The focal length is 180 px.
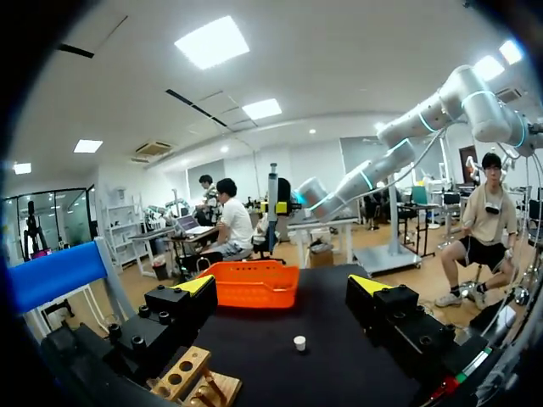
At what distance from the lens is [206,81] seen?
5.520 feet

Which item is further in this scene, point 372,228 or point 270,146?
point 270,146

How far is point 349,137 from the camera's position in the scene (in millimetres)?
4910

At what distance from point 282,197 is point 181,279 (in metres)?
2.644

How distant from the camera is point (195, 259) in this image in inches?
45.11

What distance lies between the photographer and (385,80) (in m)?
1.852

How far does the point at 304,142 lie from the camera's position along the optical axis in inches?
198.68

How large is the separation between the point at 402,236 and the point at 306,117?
10.078 ft

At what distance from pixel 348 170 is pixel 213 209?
398.1 centimetres

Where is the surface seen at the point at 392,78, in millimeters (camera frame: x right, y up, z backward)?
(1726, 2045, -1767)

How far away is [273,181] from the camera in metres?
0.431

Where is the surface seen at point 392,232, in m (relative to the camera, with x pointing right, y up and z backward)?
(1.483, -0.276, -2.030)

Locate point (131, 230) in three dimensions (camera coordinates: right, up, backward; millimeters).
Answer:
(-3793, -470, -3431)

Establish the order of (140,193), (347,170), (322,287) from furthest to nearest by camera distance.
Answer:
(347,170)
(140,193)
(322,287)

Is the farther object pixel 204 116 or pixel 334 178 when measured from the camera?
pixel 334 178

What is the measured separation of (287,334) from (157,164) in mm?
5332

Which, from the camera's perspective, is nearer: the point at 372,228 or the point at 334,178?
the point at 372,228

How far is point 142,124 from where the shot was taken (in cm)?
206.8

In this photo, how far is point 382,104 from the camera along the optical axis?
2.753 meters

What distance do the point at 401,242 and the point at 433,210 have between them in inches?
63.71

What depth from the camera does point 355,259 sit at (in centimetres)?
235.3

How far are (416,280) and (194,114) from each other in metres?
3.863

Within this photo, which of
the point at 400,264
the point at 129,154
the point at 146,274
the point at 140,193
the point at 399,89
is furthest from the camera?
the point at 140,193
